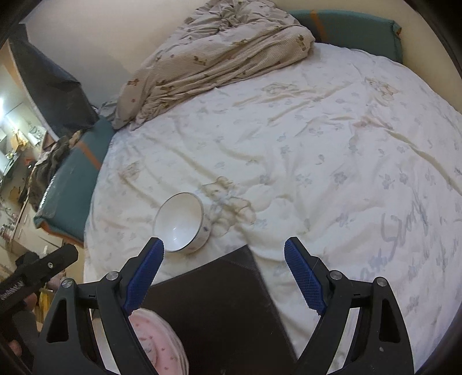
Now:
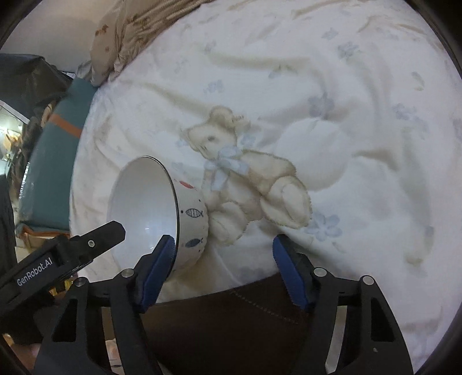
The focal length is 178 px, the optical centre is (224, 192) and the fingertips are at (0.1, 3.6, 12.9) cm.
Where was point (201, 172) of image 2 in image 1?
[209, 205]
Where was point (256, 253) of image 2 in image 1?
[233, 239]
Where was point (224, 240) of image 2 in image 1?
[217, 235]
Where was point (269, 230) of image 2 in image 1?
[238, 229]
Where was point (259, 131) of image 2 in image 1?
[238, 189]
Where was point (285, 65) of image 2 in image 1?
[254, 159]
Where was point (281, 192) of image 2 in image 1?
[244, 212]
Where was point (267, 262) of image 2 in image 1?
[238, 242]
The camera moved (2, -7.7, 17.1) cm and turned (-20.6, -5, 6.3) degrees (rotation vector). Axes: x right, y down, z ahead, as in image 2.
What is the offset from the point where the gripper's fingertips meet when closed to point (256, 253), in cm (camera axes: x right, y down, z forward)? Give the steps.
In image 1: (233, 239)
Lens distortion: small
With the camera's turn undone = (233, 239) rotated by (20.6, 5, -6.3) degrees = (250, 172)
Parallax in y = 172 − 253 = -81 px
Pixels from centre = 172 − 192 = -20 px
Depth = (focal length × move down − pixels from centre × move ahead) / parallax = (178 × (-7.7) − (-20) × 17.1) / (-81) = (-1370.6 − (-342)) / (-81) = -1028.6 / (-81) = 12.7 cm
Right of the camera ≈ 2.4 cm
Down from the camera ≈ 4.6 cm
Offset = (right, down, depth) − fingertips = (2.4, 4.6, 12.7) − (0.1, 3.6, 12.9) = (2.3, 1.0, -0.2) cm
Is that point where the fingertips would close? maybe
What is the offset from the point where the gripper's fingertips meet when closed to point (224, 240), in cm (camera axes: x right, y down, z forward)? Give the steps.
In image 1: (217, 235)
Lens distortion: small
With the camera's turn undone = (217, 235) rotated by (20.6, 5, -6.3) degrees = (234, 170)
Parallax in y = 170 − 240 = -70 px
Pixels from centre = 170 − 192 = -22 px
Depth = (focal length × move down − pixels from centre × move ahead) / parallax = (178 × (-7.7) − (-22) × 17.1) / (-70) = (-1370.6 − (-376.2)) / (-70) = -994.4 / (-70) = 14.2 cm
Right of the camera = (x − centre x) × depth / focal length = (224 − 224) × 14.2 / 178 = 0.0 cm
Down from the camera = (y − centre y) × depth / focal length = (240 − 192) × 14.2 / 178 = 3.8 cm
Offset = (right, down, depth) − fingertips = (0.0, 3.8, 14.2) − (0.1, 3.6, 12.9) = (-0.1, 0.2, 1.3) cm
Is that point where the fingertips would close? maybe
